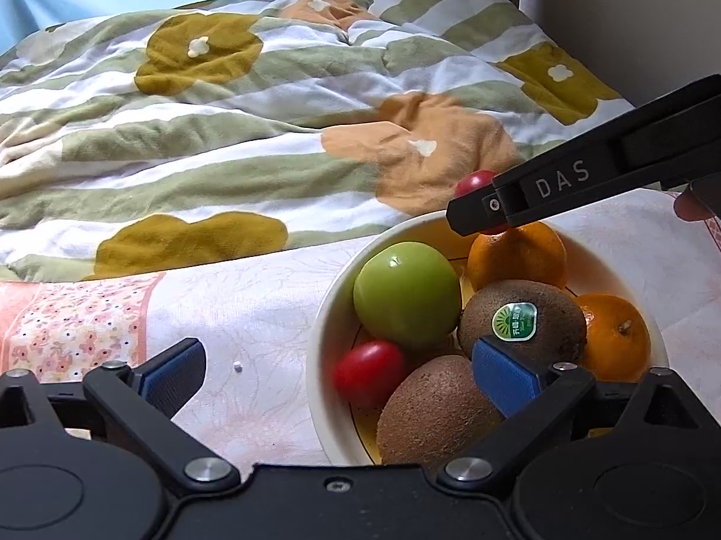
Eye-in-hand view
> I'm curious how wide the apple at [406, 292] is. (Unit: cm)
The breadth of the apple at [406, 292] is about 5.4 centimetres.
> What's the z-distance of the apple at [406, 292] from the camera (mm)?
From the lens, the apple at [406, 292] is about 209 millimetres away.
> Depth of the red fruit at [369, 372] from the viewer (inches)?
Seen from the camera, the red fruit at [369, 372] lies at a depth of 7.9 inches.
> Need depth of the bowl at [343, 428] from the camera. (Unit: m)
The distance between the lens and the bowl at [343, 428] is 0.193 metres.
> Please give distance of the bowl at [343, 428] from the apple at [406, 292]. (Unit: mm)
The direct distance between the bowl at [343, 428] and the apple at [406, 292] works out to 71 millimetres.
